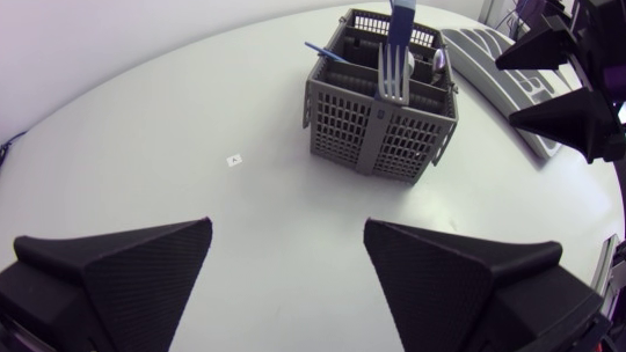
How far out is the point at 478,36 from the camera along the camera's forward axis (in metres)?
0.480

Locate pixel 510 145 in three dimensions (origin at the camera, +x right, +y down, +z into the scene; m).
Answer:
(0.348, -0.046, 0.362)

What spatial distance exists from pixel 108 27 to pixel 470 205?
2.371 ft

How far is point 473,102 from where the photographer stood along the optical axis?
0.416 metres

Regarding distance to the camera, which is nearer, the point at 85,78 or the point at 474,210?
the point at 474,210

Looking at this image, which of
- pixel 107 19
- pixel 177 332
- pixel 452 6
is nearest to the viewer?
pixel 177 332

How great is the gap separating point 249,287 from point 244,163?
0.154m

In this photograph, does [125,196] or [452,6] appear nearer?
[125,196]

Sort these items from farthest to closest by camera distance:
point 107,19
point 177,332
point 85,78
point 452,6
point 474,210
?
point 452,6 → point 85,78 → point 107,19 → point 474,210 → point 177,332

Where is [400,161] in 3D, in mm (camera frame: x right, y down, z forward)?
(99, -15, 284)

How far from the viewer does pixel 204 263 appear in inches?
9.90

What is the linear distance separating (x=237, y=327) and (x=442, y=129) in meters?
0.274

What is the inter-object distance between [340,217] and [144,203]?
0.799 ft

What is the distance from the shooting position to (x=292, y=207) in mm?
293

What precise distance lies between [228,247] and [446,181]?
0.282 m

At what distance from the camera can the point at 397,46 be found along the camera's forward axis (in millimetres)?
178

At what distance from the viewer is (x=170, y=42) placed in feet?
1.579

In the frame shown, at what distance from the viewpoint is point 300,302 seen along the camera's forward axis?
237 millimetres

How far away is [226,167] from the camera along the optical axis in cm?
31.9

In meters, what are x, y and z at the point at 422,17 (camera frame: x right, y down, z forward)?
(0.335, -0.455, 0.624)

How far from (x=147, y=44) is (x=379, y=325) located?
65.9 centimetres

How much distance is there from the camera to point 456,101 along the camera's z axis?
230 mm

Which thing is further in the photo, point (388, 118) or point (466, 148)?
point (466, 148)
